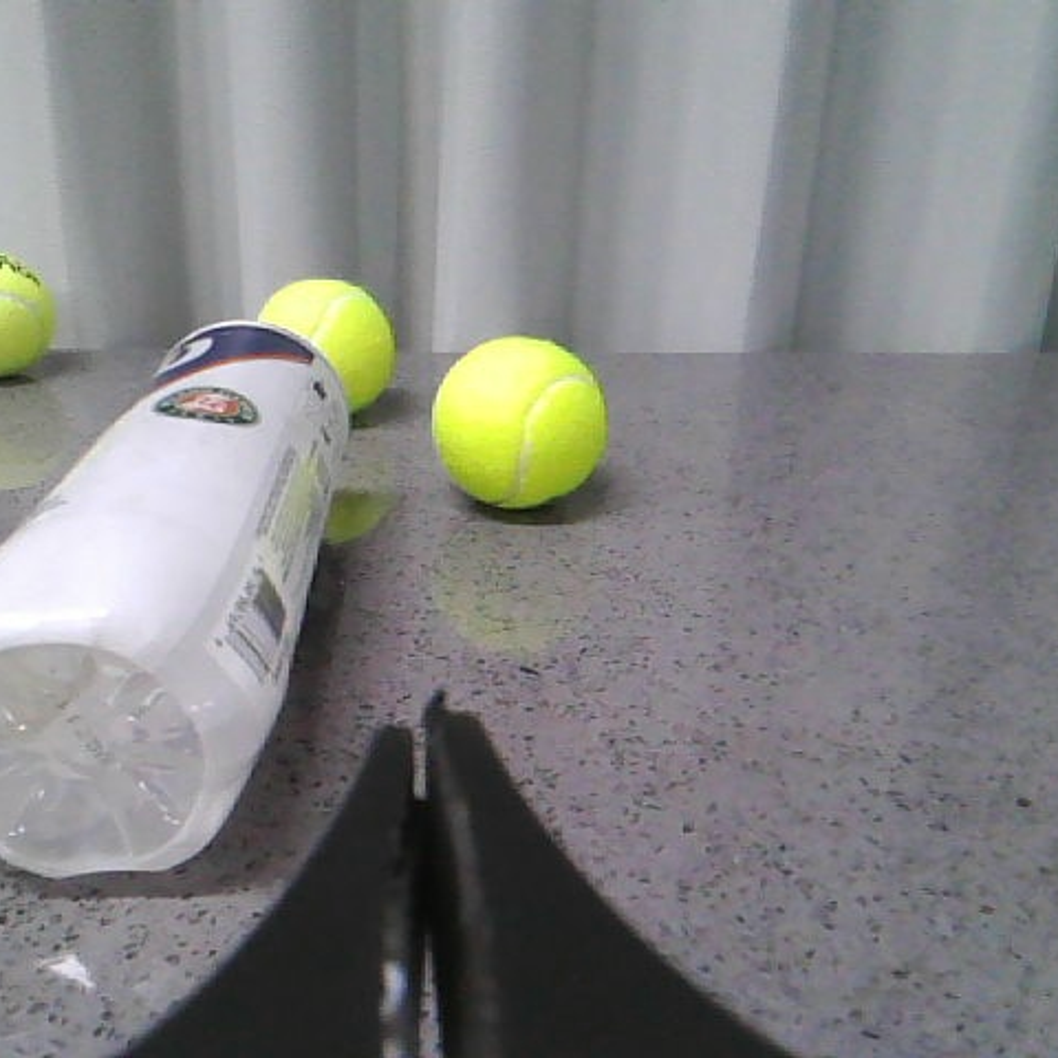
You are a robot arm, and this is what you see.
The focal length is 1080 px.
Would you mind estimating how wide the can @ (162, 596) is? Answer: 68 mm
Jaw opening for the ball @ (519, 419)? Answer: 66 mm
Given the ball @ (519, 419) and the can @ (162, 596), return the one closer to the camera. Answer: The can
